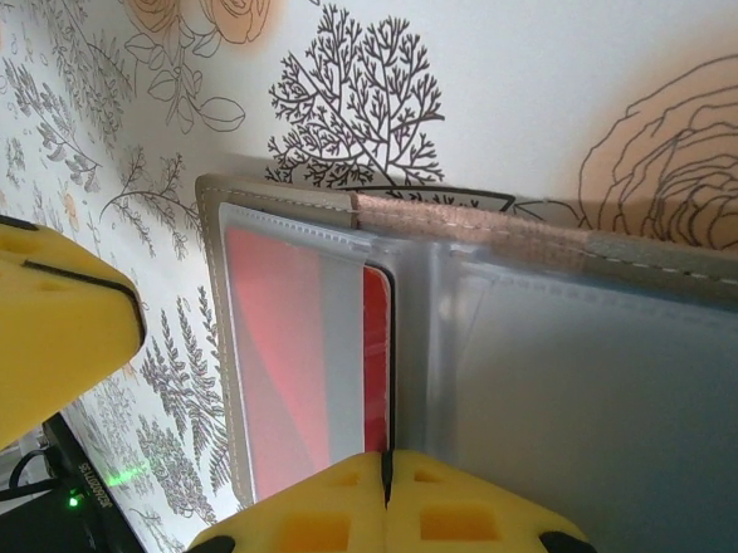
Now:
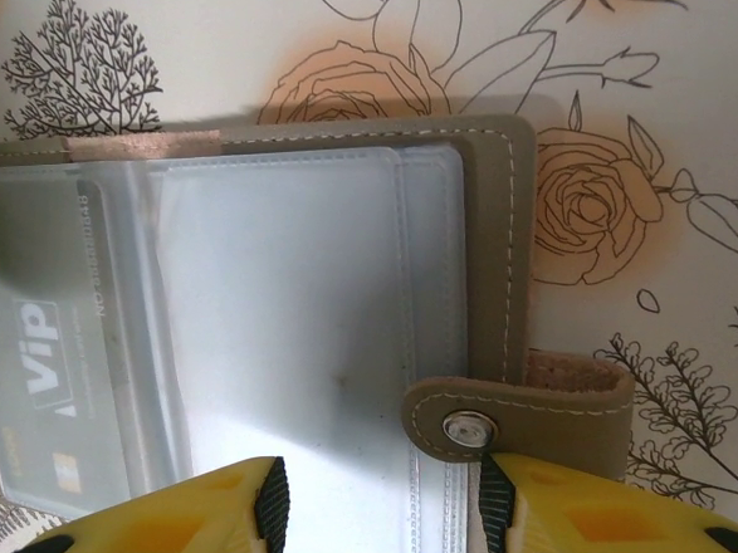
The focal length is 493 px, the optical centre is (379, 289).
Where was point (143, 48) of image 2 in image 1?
[425, 64]
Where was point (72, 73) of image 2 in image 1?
[338, 97]
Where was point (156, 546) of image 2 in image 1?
on the gripper
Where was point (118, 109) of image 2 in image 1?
[386, 140]
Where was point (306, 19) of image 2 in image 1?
[699, 6]
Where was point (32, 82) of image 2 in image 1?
[296, 107]
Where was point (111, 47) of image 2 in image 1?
[385, 64]
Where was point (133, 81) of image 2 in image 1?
[408, 105]
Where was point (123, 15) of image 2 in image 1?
[404, 24]
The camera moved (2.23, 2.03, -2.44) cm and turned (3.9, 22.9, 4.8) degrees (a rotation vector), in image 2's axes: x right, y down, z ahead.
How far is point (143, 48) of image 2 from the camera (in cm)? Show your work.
Match in image 1: (425, 64)
Lens distortion: small
Without the rotation = (425, 64) rotated by (-3.9, -22.9, -4.8) degrees = (206, 99)
Disparity in x = 206 - 143 = 63 px
Pixels from centre = 206 - 379 = -173 px
Depth = (focal length * move right - pixels from centre * move ahead) / disparity = (493 * 2.23 - (-173) * (-2.44)) / 63 = (1099.39 - 422.12) / 63 = 677.27 / 63 = 10.8 cm
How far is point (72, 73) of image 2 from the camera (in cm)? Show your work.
Match in image 1: (338, 97)
Lens distortion: small
Without the rotation = (338, 97) rotated by (-3.9, -22.9, -4.8) degrees = (108, 126)
Disparity in y = 126 - 73 = 53 px
Pixels from centre = 126 - 289 = -163 px
Depth = (focal length * move down - pixels from centre * move ahead) / disparity = (493 * 2.03 - (-163) * (-2.44)) / 53 = (1000.79 - 397.72) / 53 = 603.07 / 53 = 11.4 cm
